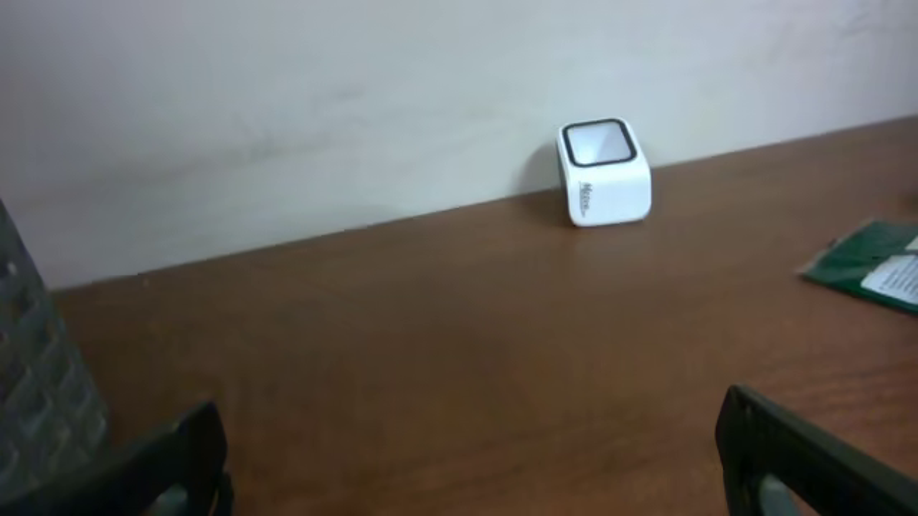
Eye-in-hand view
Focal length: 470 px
[request] right shift needed to reach the green packet near [865, 265]?
[reply] Yes.
[request] What is the depth gap between the gripper fingertips and the green packet near [865, 265], along the approach direction only?
[reply] Around 26.6 cm.
